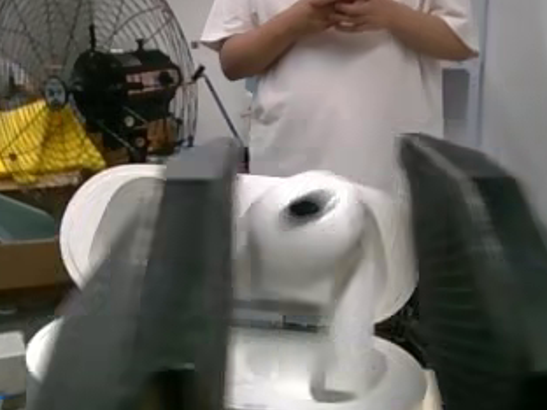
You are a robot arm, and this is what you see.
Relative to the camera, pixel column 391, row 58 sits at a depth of 1.192 m.
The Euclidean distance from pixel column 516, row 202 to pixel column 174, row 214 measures 0.037 m.
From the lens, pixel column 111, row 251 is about 0.070 m away.
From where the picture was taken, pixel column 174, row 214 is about 0.074 m away.
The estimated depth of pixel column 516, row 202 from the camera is 0.075 m.
